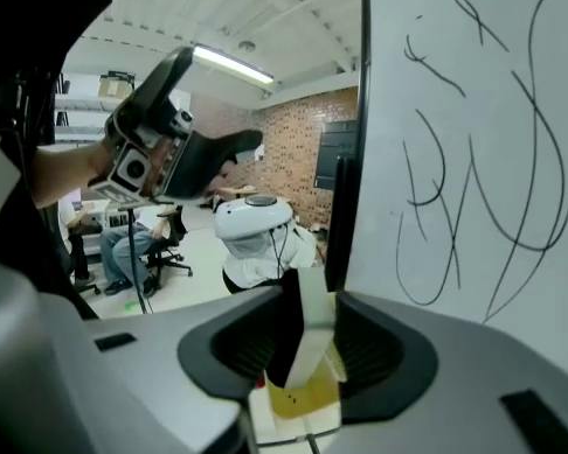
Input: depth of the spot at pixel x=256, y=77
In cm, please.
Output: about 201 cm
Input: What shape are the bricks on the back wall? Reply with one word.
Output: Rectangular
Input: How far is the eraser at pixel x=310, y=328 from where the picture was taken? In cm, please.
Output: about 10 cm
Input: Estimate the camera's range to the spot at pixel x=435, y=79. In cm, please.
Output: about 7 cm
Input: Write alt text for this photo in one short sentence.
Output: A gripper holds a black and white block beside a board covered in black scribbles, with people seated in the room behind.
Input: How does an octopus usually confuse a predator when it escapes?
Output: It often squirts a cloud of dark ink to hide its getaway.
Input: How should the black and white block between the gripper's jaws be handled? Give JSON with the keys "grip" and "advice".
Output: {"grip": "firm but not crushing", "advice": "Hold it by its sides and keep it steady so it doesn't slip out of the jaws."}
